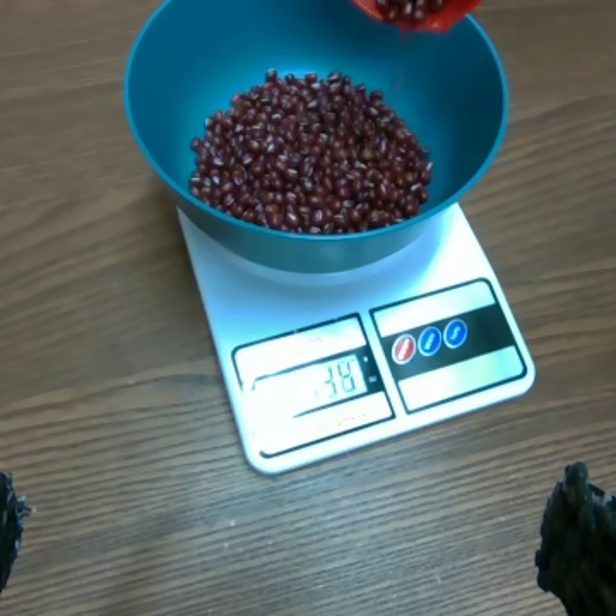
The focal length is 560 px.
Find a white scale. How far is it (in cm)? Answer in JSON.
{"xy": [375, 349], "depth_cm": 28.0}
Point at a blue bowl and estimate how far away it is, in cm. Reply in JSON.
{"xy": [211, 43], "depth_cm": 28.7}
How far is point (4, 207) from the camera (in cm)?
33.1
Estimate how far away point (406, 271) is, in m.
0.294
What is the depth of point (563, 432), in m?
0.284
